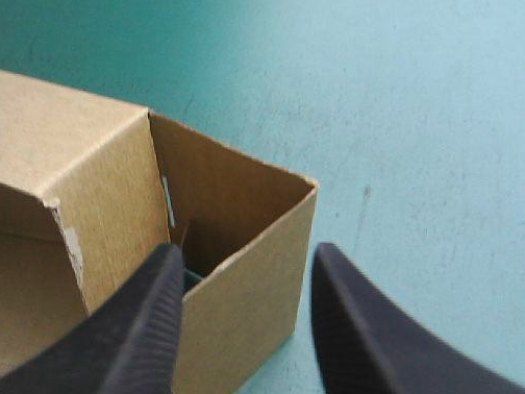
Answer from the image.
How far past the fingertips, in the pointing direction, is the box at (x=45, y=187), in cm? Round it. Spell it out.
Answer: Twelve centimetres
Does the box appear on the right-hand side relative to the gripper? (yes/no)
Answer: No
